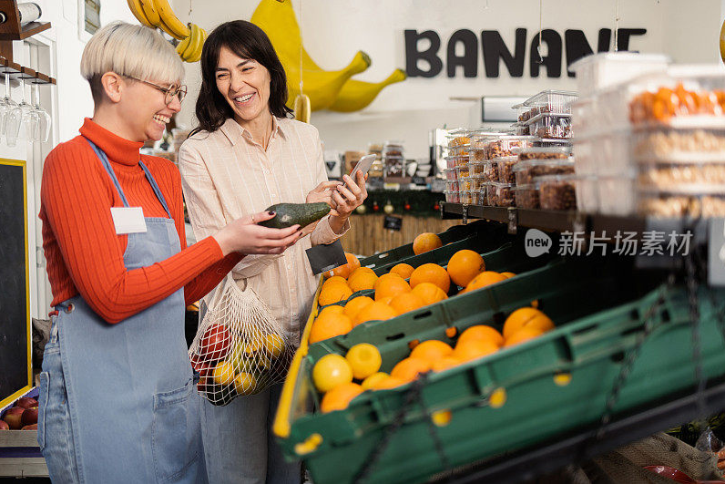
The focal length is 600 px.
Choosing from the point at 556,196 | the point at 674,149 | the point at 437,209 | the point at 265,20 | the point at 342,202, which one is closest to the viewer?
the point at 674,149

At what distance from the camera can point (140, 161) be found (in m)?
1.63

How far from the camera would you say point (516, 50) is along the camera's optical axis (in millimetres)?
7217

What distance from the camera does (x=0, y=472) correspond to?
2677 millimetres

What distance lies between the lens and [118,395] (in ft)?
4.76

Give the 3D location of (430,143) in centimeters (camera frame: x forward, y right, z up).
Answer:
(656, 74, 107)

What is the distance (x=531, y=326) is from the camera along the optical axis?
1.07m

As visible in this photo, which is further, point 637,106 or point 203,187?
point 203,187

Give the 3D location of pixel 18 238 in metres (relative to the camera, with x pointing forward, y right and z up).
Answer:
(3.49, -1.99, 0.02)

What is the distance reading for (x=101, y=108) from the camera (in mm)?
1445

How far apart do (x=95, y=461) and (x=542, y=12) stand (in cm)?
724

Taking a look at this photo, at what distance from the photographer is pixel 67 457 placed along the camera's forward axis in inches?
55.9

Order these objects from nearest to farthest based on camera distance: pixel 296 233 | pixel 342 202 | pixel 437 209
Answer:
pixel 296 233 → pixel 342 202 → pixel 437 209

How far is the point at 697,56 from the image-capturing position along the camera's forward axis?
6970mm

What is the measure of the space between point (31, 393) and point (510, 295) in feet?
10.2

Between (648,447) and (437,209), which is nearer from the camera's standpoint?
(648,447)

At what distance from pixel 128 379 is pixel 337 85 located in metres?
5.67

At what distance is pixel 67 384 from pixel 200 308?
2.57ft

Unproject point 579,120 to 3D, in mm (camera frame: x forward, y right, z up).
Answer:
(1111, 401, 223)

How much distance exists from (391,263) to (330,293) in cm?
40

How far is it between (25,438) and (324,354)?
6.91 ft

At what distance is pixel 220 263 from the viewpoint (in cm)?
173

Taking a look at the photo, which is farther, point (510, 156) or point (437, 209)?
point (437, 209)
